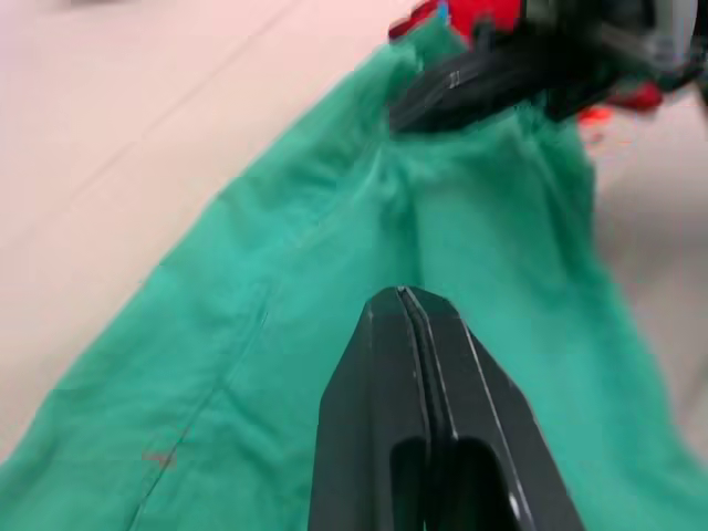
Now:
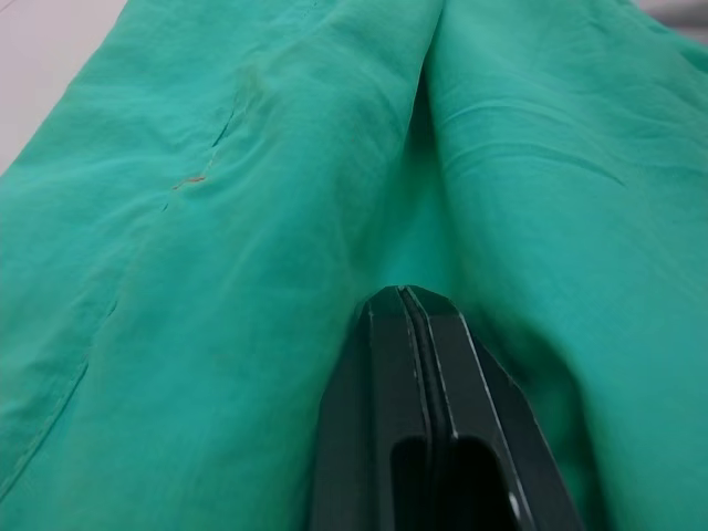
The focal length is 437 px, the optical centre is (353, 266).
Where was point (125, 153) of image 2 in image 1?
[282, 217]
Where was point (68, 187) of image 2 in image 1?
[256, 230]
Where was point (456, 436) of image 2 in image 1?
on the gripper
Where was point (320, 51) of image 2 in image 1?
[388, 188]
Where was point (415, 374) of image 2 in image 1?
on the gripper
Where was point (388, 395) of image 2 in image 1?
on the gripper
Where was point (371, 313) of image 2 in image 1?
on the gripper
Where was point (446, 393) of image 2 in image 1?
on the gripper
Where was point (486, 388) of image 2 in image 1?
on the gripper
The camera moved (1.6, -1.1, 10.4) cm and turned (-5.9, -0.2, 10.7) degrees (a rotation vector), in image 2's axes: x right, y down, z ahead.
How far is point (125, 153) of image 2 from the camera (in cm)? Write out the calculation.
Same point in image 1: (282, 217)
Lens distortion: small
With the camera's turn undone = (282, 217) rotated by (5.9, 0.2, -10.7) degrees = (270, 185)
Parallax in x = 270 - 125 = 145 px
Pixels from centre = 270 - 353 = -83 px
Depth = (focal length * move right - pixels from centre * move ahead) / parallax = (437 * 1.6 - (-83) * 10.4) / 145 = (699.2 - (-863.2)) / 145 = 1562.4 / 145 = 10.8 cm
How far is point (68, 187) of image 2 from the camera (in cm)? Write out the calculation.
Same point in image 1: (256, 230)
Lens distortion: small
With the camera's turn undone = (256, 230) rotated by (5.9, 0.2, -10.7) degrees = (247, 203)
Parallax in x = 247 - 68 = 179 px
Pixels from centre = 247 - 353 = -106 px
Depth = (focal length * move right - pixels from centre * move ahead) / parallax = (437 * 1.6 - (-106) * 10.4) / 179 = (699.2 - (-1102.4)) / 179 = 1801.6 / 179 = 10.1 cm
